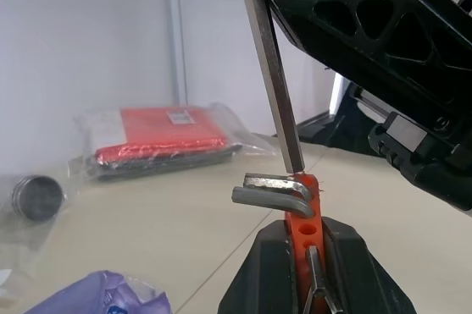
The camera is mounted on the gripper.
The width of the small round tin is 2.4 in.
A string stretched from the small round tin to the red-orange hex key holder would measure 18.2 in.
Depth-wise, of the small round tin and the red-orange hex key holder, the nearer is the red-orange hex key holder.
